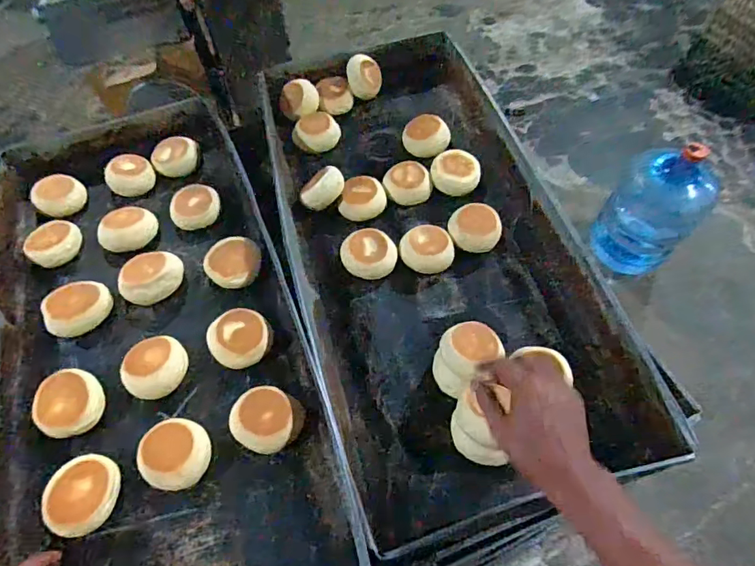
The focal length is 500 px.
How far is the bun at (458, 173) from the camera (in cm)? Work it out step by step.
Edges: (430, 172), (481, 173)
Actual size ≈ 8.4 cm
Size in pixels = sqrt((481 - 430)^2 + (173 - 172)^2) = 51 px
Depth = focal length * actual size / size in pixels = 500 * 8.4 / 51 = 82.4 cm
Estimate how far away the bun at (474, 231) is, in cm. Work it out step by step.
Edges: (447, 228), (502, 228)
Actual size ≈ 8.3 cm
Size in pixels = 502 - 447 = 55 px
Depth = focal length * actual size / size in pixels = 500 * 8.3 / 55 = 75.5 cm
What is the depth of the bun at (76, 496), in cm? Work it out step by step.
Edges: (81, 455), (81, 537)
Actual size ≈ 9.1 cm
Size in pixels = 537 - 455 = 82 px
Depth = focal length * actual size / size in pixels = 500 * 9.1 / 82 = 55.5 cm
